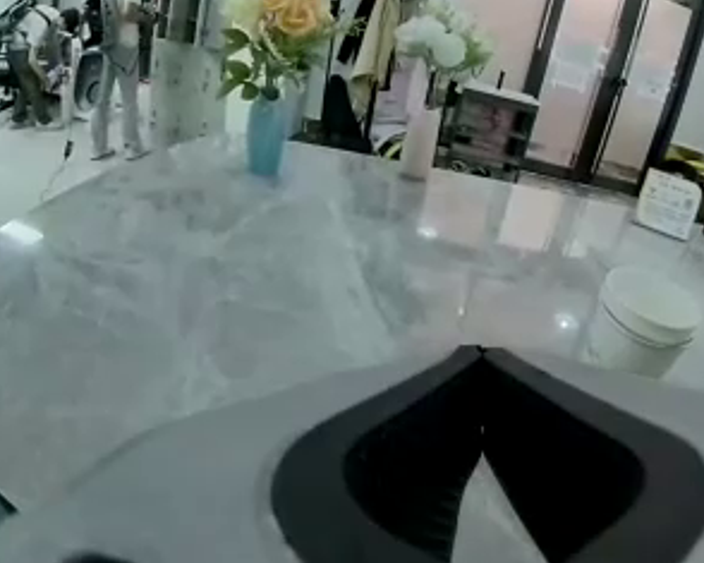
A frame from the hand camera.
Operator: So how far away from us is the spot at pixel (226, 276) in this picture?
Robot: 347 mm, roughly.
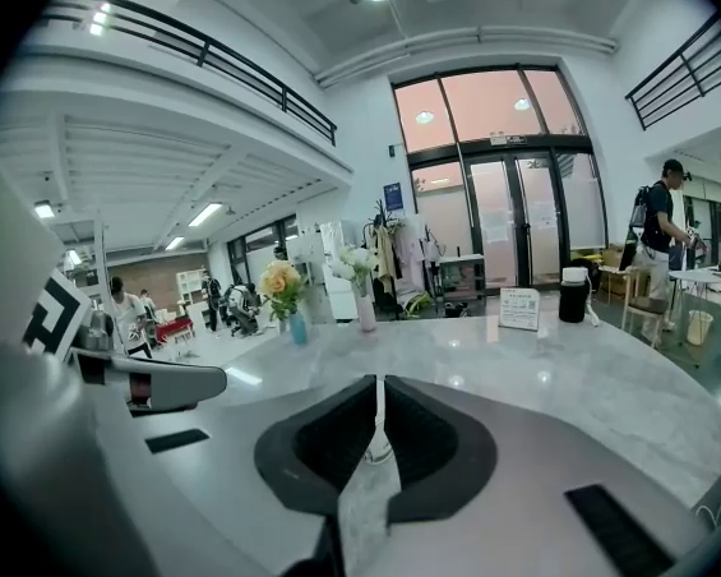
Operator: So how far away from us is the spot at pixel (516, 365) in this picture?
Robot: 313 mm, roughly.
